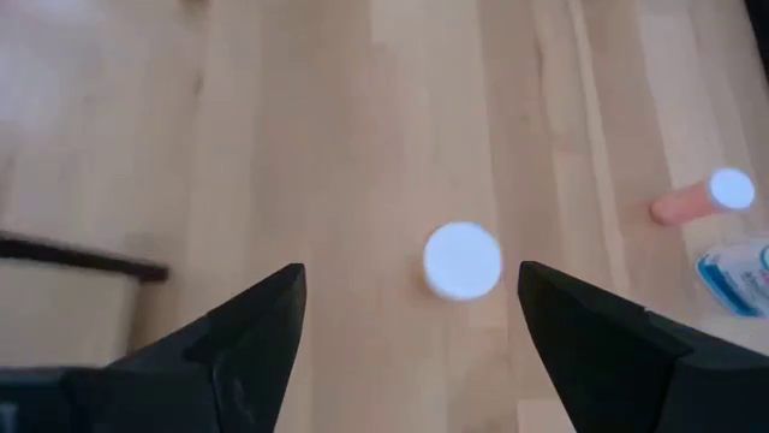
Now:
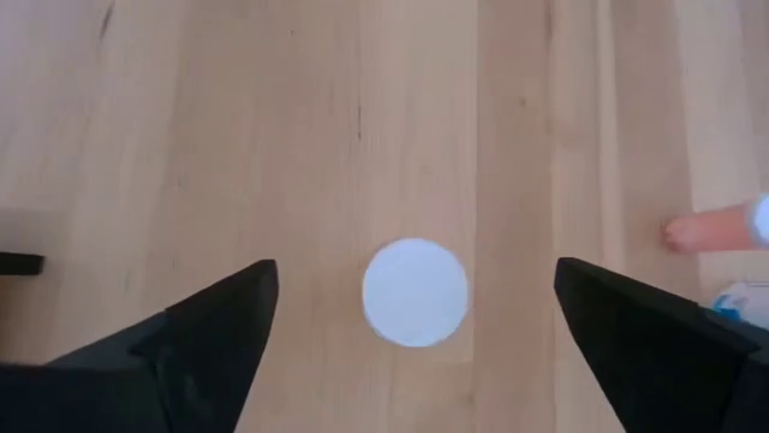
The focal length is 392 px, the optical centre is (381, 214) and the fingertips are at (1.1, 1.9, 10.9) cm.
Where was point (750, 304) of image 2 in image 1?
[724, 258]
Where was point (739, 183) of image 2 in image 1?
[709, 163]
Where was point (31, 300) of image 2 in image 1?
[161, 301]
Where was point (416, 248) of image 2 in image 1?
[461, 229]
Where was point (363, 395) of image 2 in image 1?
[425, 356]
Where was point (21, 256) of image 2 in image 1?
[152, 268]
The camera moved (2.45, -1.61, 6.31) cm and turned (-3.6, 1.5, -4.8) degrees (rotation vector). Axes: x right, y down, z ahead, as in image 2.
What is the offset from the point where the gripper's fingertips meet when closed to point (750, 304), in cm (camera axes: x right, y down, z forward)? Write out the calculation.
Same point in image 1: (724, 258)
Lens distortion: small
Without the rotation = (724, 258) rotated by (3.6, -1.5, 4.8) degrees = (700, 260)
Shift in x = 700 − 750 = -50 px
Pixels from centre = 700 − 381 = 319 px
Depth = (focal length × move right − pixels from centre × move ahead) / shift = (392 × 2.45 − 319 × 6.31) / (-50) = (960.4 − 2012.89) / (-50) = -1052.49 / (-50) = 21.0 cm
Right of the camera ≈ 20.1 cm
Down from the camera ≈ 4.9 cm
Offset = (right, down, depth) − fingertips = (20.1, 4.9, 21.0) − (1.1, 1.9, 10.9) = (19.0, 3.0, 10.1) cm
If I closed now, would that point be between the fingertips? no
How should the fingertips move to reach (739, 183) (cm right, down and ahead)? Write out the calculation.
Same point in image 1: (709, 163)
Lens distortion: small
Without the rotation = (709, 163) rotated by (3.6, -1.5, 4.8) degrees = (698, 166)
Shift in x = 698 − 739 = -41 px
Pixels from centre = 698 − 381 = 317 px
Depth = (focal length × move right − pixels from centre × move ahead) / shift = (392 × 2.45 − 317 × 6.31) / (-41) = (960.4 − 2000.27) / (-41) = -1039.87 / (-41) = 25.4 cm
Right of the camera ≈ 23.6 cm
Down from the camera ≈ -2.0 cm
Offset = (right, down, depth) − fingertips = (23.6, -2.0, 25.4) − (1.1, 1.9, 10.9) = (22.5, -3.9, 14.5) cm
If I closed now, would that point be between the fingertips? no
